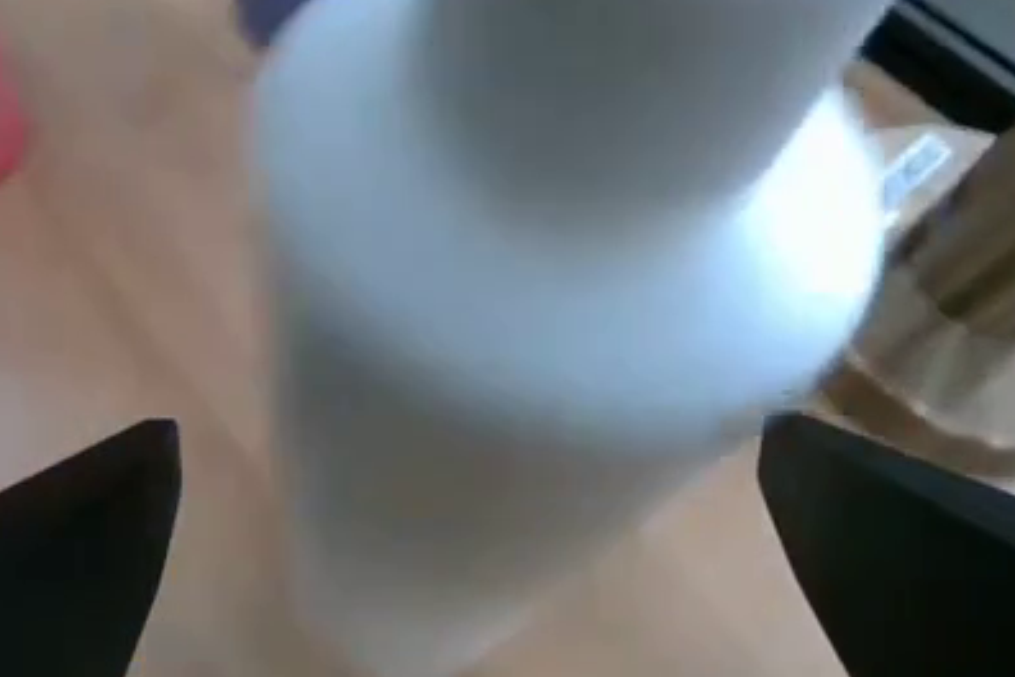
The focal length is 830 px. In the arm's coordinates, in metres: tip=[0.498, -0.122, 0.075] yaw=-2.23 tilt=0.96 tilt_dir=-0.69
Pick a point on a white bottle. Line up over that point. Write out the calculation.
White bottle: pixel (565, 165)
Where the gripper would land: (443, 601)
Gap right in the picture ≈ -0.004 m
Gap up in the picture ≈ -0.011 m (as if seen from straight overhead; perspective puts the point's pixel above the landing spot)
Picture right, in the arm's axes = (cos(yaw), sin(yaw)) = (cos(-2.23), sin(-2.23)) = (-0.612, -0.790)
Picture up, in the arm's axes = (-sin(yaw), cos(yaw)) = (0.790, -0.612)
Move = gap right · picture right + gap up · picture up = -0.004 · (-0.612, -0.790) + (-0.011) · (0.790, -0.612) = (-0.006, 0.010) m
Target = tip + move = (0.498, -0.122) + (-0.006, 0.010) = (0.492, -0.112) m
Length of the move = √((-0.006)² + 0.010²) = 0.012 m
Lined up already (within 0.02 m)? 0.012 < 0.02, so yes
